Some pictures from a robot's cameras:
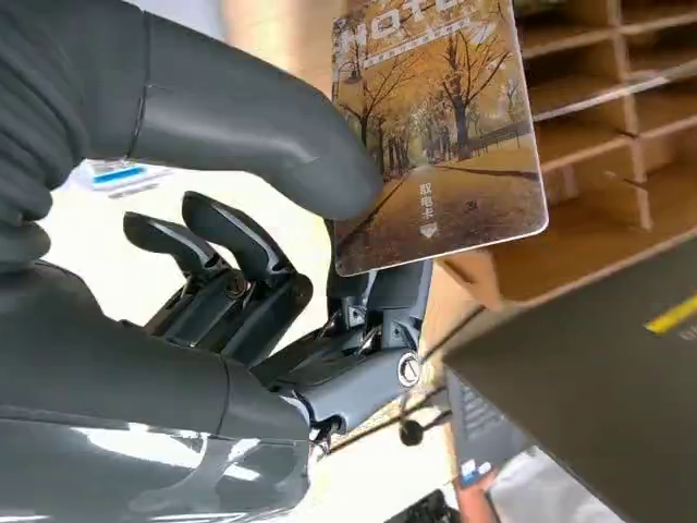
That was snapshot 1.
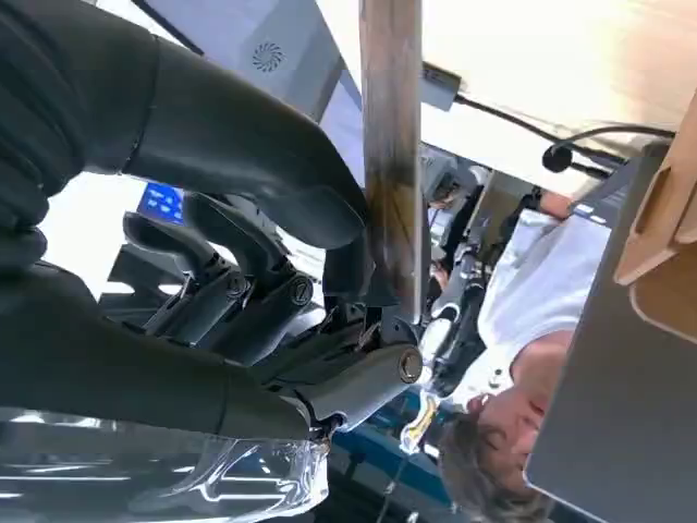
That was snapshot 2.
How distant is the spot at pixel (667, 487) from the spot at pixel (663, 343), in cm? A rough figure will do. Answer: The distance is about 8 cm.
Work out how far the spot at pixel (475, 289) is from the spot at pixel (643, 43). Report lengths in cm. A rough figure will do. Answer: Looks like 181 cm.
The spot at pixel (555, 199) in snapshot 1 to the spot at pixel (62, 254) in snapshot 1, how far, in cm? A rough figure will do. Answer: Straight line: 28 cm.
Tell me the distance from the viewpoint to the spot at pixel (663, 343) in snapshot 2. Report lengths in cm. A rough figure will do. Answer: I'd estimate 27 cm.
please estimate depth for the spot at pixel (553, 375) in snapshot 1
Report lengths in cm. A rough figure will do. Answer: I'd estimate 36 cm.
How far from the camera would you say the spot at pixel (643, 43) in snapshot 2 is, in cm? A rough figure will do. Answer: The depth is 24 cm.
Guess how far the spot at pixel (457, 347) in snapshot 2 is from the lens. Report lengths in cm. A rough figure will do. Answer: 199 cm, roughly.
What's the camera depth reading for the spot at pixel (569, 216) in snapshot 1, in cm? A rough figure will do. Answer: 28 cm.
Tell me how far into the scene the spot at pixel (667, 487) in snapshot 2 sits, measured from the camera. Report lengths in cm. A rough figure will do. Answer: It's about 25 cm away.
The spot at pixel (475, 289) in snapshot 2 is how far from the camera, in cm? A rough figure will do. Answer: 199 cm or so.
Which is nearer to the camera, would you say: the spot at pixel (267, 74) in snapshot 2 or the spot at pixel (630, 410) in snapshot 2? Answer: The spot at pixel (630, 410) in snapshot 2 is closer.
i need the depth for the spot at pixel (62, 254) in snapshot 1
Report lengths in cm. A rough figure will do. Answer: Roughly 25 cm from the viewpoint.
